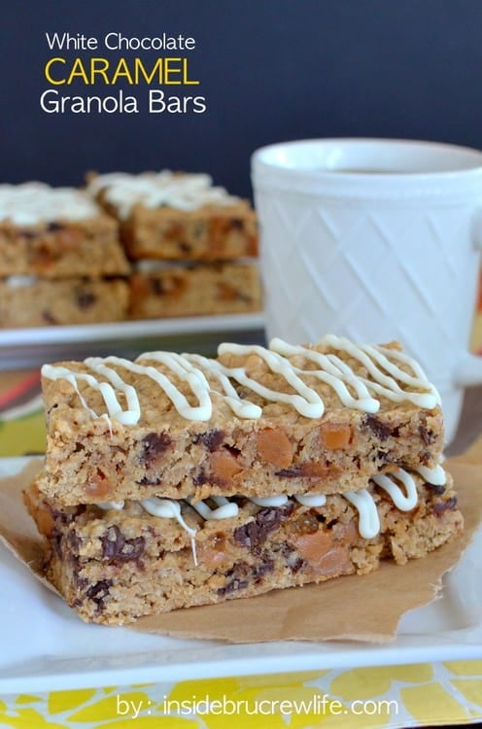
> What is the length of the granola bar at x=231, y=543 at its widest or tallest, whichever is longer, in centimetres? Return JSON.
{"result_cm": 9.3}
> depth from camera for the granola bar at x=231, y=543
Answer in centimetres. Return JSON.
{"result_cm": 34.0}
